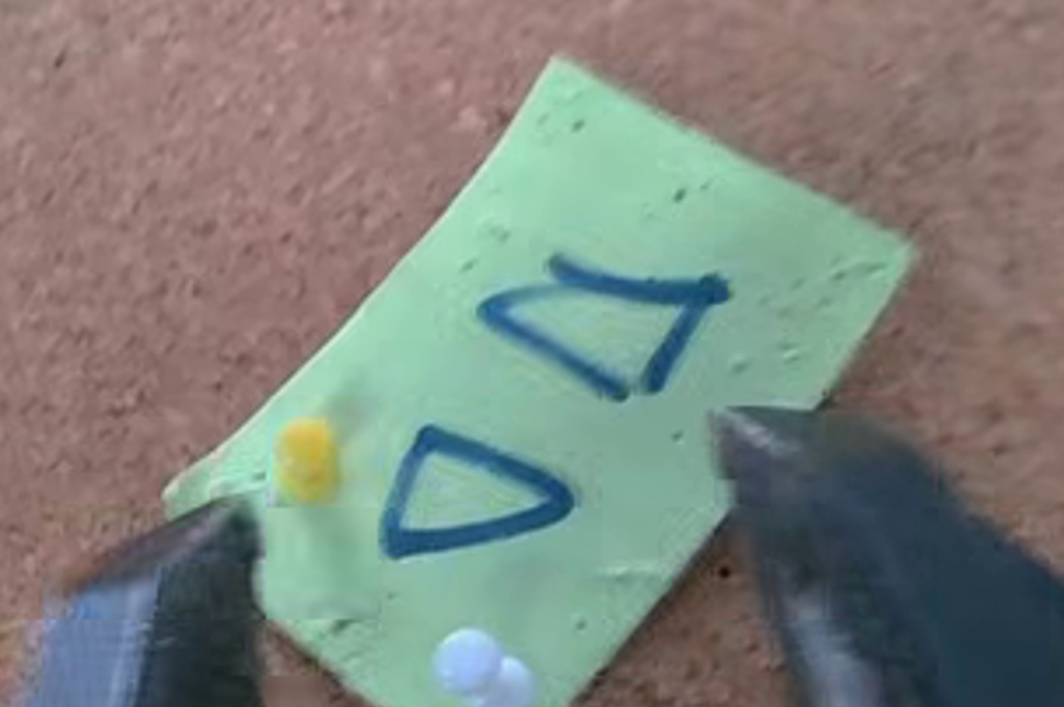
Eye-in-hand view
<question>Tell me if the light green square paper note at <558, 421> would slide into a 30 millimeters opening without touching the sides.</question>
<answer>No</answer>
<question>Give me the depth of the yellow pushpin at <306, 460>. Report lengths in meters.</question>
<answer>0.169 meters</answer>
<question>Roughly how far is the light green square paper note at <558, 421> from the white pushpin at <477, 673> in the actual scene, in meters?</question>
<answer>0.033 meters</answer>
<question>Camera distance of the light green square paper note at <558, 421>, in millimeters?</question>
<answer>167 millimeters</answer>
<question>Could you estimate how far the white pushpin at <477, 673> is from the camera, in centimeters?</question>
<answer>15.4 centimeters</answer>
